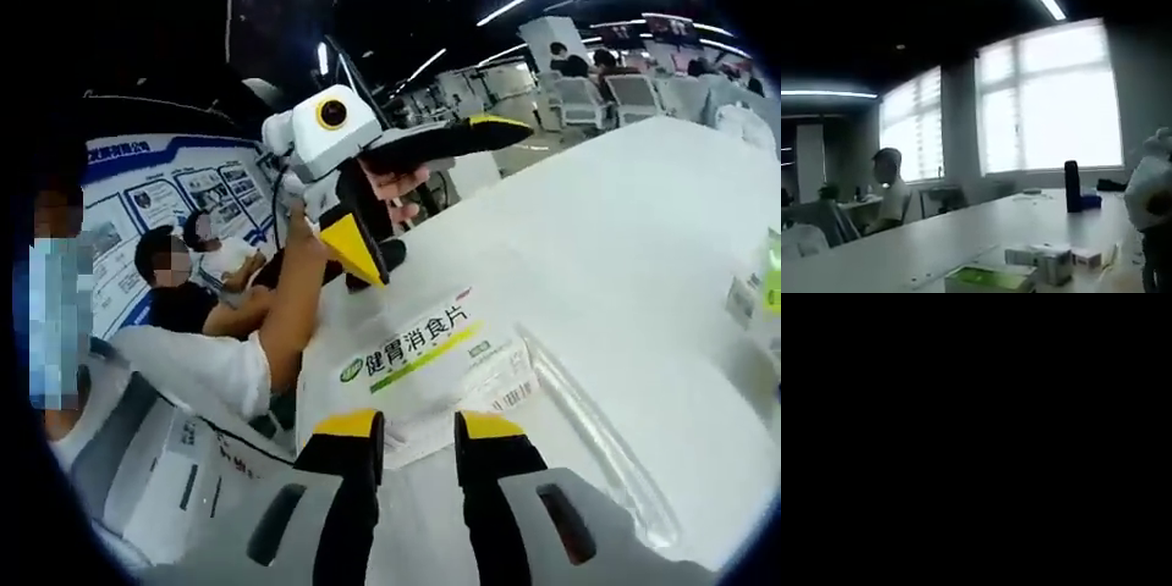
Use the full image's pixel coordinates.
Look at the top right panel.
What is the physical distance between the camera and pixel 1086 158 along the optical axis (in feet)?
8.096

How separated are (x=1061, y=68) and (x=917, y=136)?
8.113ft

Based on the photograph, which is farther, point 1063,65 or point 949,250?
point 1063,65

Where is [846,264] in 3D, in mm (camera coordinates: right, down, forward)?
(-408, 306, 619)

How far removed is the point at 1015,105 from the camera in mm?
3050

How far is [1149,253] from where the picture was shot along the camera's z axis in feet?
0.563

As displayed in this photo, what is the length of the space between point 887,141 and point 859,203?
172.5 centimetres

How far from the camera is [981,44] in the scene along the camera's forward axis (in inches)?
133.06

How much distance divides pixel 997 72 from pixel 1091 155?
1628 millimetres

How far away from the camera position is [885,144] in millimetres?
4716

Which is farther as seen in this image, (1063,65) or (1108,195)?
(1063,65)

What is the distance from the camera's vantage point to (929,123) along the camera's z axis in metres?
3.941

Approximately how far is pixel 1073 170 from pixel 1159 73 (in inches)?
74.34

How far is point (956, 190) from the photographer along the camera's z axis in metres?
2.910

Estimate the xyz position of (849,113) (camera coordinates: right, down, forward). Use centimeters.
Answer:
(-312.7, -96.4, 562.4)

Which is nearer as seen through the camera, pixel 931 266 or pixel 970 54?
pixel 931 266

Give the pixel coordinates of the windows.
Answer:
(1048, 101)

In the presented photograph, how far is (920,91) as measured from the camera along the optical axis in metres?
4.128
